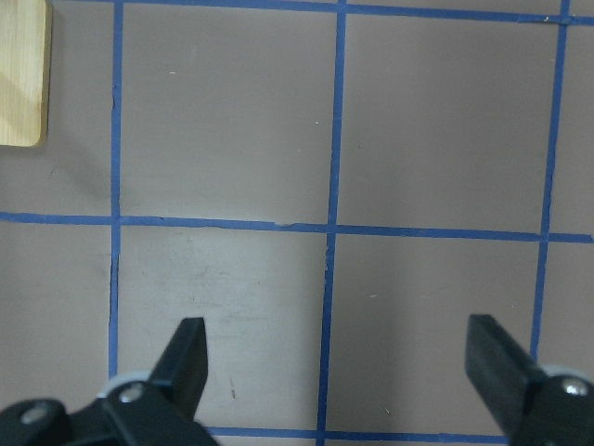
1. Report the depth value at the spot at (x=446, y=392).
49.9cm
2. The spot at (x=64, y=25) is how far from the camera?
46.6cm
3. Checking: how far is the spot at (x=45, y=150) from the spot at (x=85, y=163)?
4.6cm
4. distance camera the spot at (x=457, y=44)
47.2cm
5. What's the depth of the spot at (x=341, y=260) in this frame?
48.7cm
